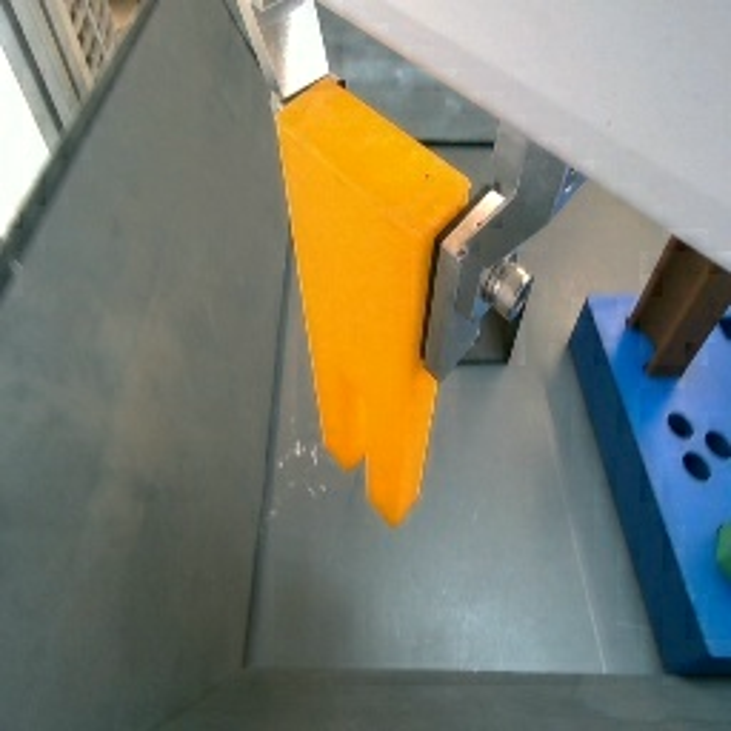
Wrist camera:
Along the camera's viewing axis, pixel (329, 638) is 31.9 cm out.
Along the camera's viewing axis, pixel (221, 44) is 54.1 cm out.
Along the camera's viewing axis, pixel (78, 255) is 31.6 cm out.
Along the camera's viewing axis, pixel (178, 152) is 42.5 cm out.
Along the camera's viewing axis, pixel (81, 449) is 27.4 cm out.
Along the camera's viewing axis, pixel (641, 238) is 51.7 cm out.
